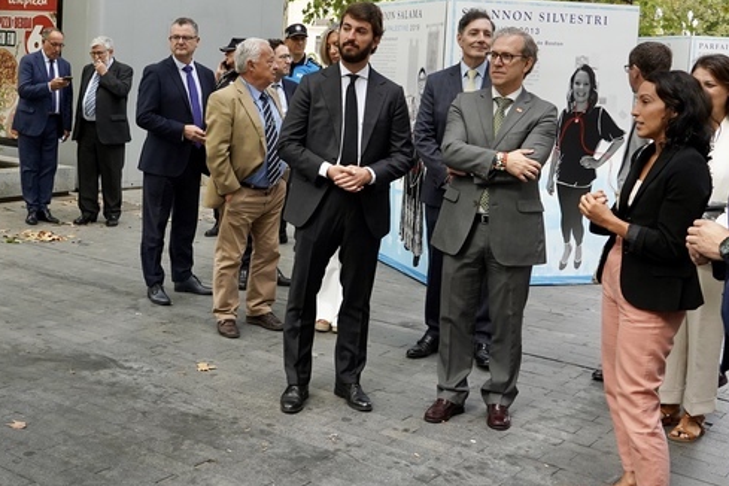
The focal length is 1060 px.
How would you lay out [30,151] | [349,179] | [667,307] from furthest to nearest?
[30,151] → [349,179] → [667,307]

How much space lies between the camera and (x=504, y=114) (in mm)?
5431

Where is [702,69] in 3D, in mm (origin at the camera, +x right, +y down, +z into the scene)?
(1656, -866, 5458)

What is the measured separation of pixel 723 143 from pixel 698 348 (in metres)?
1.05

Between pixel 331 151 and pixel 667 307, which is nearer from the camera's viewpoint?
pixel 667 307

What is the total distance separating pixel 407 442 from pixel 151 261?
10.4 ft

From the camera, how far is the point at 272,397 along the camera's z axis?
5770 mm

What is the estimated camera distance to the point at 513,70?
5.30 metres

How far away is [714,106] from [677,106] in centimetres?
123

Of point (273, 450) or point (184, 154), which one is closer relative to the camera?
point (273, 450)

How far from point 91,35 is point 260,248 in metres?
6.92

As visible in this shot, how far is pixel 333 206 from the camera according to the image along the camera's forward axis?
548 cm

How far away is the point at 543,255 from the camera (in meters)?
5.38

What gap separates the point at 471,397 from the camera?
19.8 ft

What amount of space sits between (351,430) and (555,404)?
51.0 inches

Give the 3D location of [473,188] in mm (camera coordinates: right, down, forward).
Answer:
(529, -273, 5356)

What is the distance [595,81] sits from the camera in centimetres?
883

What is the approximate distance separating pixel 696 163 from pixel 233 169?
325 cm

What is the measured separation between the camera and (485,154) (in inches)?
205

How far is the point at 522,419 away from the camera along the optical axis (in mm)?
5755

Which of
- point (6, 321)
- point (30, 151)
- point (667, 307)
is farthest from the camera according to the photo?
point (30, 151)

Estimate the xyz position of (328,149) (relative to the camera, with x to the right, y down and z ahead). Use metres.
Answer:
(-0.19, -0.48, 5.49)

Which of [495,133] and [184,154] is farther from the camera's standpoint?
[184,154]
